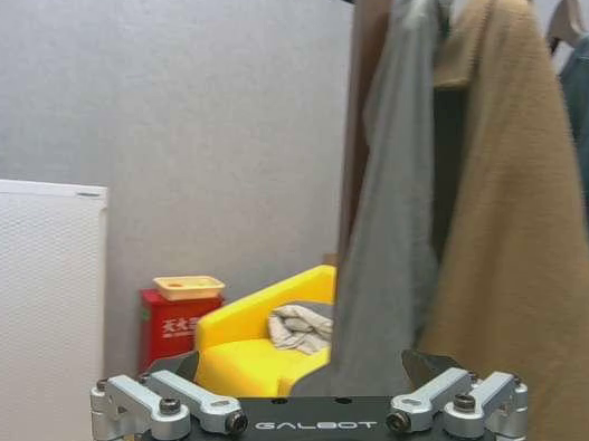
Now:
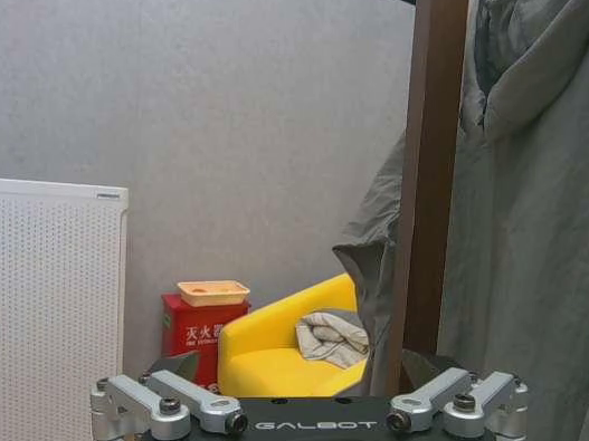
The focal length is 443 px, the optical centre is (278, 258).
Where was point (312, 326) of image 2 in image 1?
[283, 318]
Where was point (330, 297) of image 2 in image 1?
[300, 290]
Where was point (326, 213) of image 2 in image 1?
[297, 211]
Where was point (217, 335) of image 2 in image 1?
[193, 327]
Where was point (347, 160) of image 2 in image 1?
[316, 160]
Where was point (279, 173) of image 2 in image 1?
[252, 173]
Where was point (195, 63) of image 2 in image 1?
[170, 67]
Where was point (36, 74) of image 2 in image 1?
[15, 77]
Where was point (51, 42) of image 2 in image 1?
[31, 47]
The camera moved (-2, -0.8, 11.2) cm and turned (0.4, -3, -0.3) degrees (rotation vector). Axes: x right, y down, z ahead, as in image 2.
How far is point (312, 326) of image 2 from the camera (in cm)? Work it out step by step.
Same point in image 1: (283, 318)
Lens distortion: small
Without the rotation = (283, 318) rotated by (-0.4, 3, 0.3) degrees = (306, 321)
Disparity in x = 306 - 312 = -6 px, too small to triangulate
Depth ≈ 197.8 cm
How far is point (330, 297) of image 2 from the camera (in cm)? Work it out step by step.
Same point in image 1: (300, 290)
Lens distortion: small
Without the rotation = (300, 290) rotated by (-0.4, 3, 0.3) degrees = (323, 293)
Disparity in x = 323 - 330 = -7 px, too small to triangulate
Depth ≈ 210.0 cm
